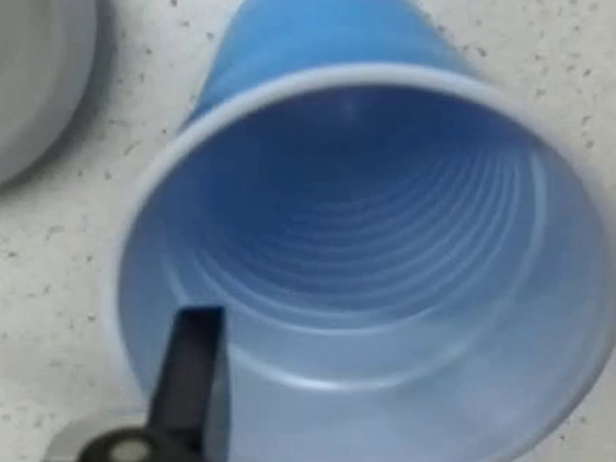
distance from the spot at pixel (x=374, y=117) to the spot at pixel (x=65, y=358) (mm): 131
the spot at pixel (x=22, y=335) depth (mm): 326
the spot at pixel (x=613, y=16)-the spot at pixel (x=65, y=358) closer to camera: spot at pixel (x=613, y=16)
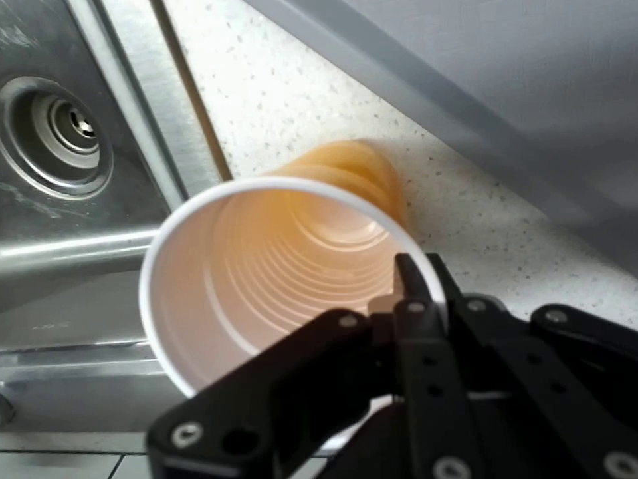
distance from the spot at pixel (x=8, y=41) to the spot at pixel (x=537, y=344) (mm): 453
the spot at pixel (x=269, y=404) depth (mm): 95
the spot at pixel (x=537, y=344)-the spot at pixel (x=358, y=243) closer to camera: spot at pixel (x=537, y=344)
